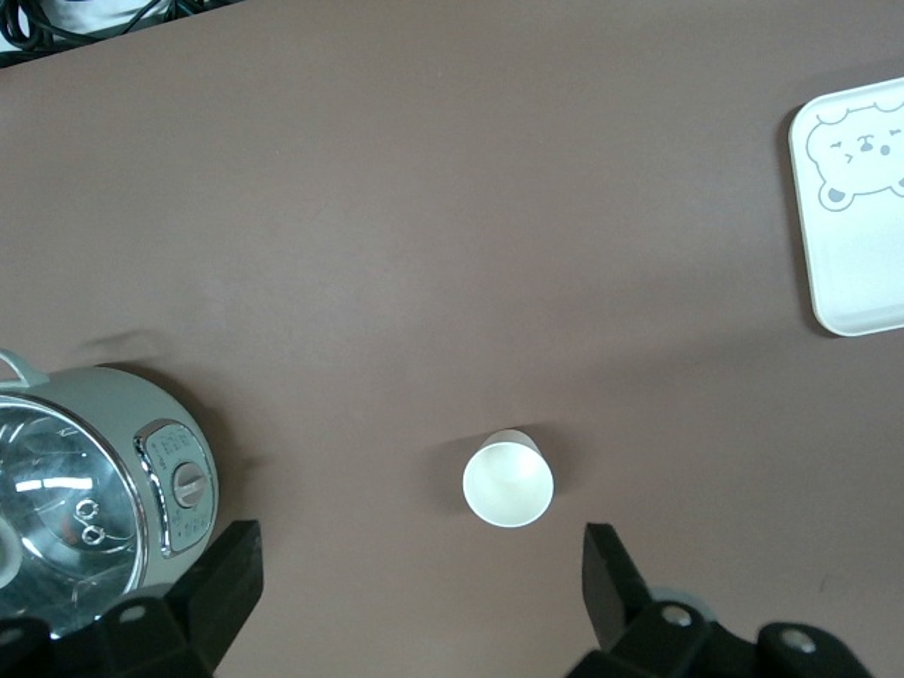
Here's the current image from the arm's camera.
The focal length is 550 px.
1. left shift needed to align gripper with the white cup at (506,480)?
no
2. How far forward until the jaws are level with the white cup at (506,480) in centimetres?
That'd be 31.6 centimeters.
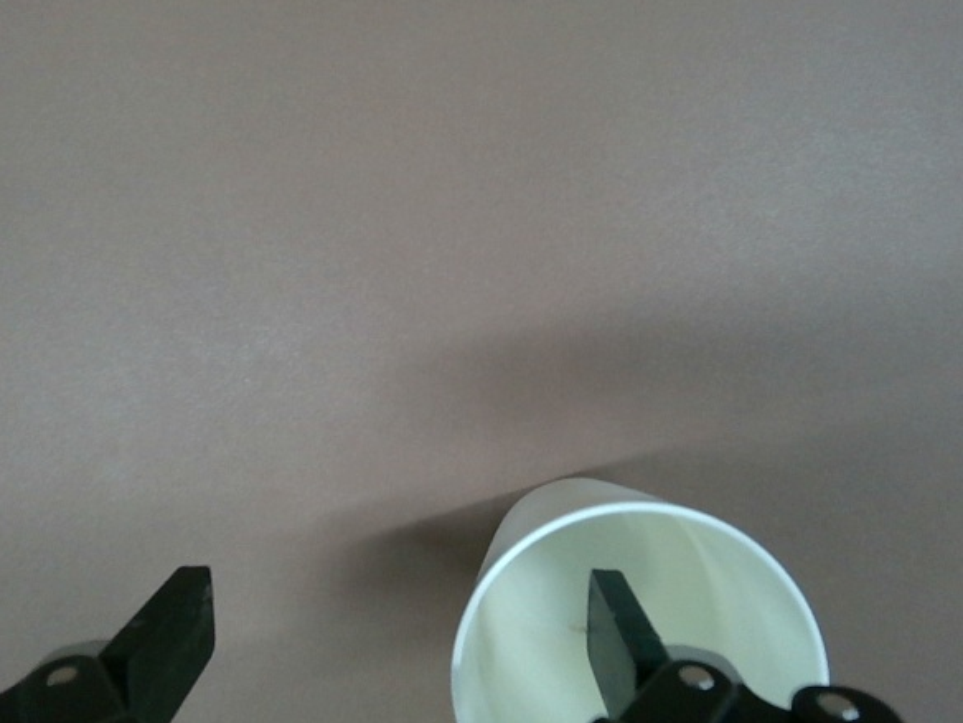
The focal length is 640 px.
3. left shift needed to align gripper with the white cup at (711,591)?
no
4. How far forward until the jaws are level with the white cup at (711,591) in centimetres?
That'd be 2.3 centimeters.
